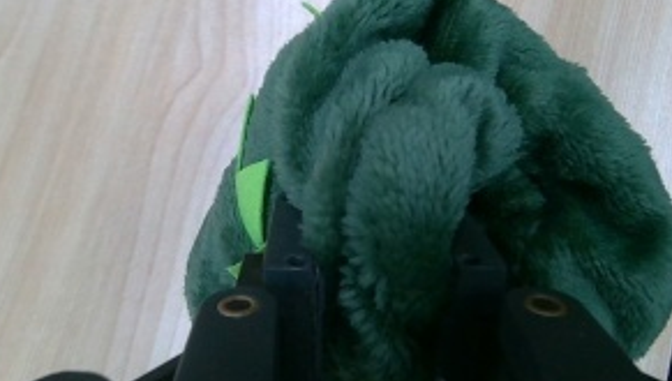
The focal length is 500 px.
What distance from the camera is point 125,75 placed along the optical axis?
0.251m

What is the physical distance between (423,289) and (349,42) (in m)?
0.042

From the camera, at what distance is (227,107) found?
24.9 centimetres

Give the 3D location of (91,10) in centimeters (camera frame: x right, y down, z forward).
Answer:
(-12.7, -9.3, 25.4)

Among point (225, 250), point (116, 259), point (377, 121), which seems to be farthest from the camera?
point (116, 259)

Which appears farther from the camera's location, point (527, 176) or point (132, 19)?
point (132, 19)

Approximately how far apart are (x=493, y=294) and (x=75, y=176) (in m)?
0.232

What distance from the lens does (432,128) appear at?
7.3 centimetres

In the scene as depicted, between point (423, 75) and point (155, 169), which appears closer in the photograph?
point (423, 75)

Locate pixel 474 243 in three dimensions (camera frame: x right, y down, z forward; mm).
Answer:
(22, 9, 82)

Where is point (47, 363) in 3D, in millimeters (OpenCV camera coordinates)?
(-143, 86, 239)

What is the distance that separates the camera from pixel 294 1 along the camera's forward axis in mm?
253

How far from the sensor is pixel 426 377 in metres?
0.082

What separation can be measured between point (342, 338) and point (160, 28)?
221mm

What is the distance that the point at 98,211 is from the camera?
0.245 metres

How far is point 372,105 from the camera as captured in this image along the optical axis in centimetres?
7.8

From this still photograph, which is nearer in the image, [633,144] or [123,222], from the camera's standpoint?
[633,144]

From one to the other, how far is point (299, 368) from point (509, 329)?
31 millimetres

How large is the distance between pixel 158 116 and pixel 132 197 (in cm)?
4.3

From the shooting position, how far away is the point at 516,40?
9.1cm

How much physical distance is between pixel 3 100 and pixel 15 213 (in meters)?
0.059

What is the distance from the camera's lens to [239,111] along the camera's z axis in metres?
0.248

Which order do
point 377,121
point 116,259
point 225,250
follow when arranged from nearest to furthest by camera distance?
1. point 377,121
2. point 225,250
3. point 116,259
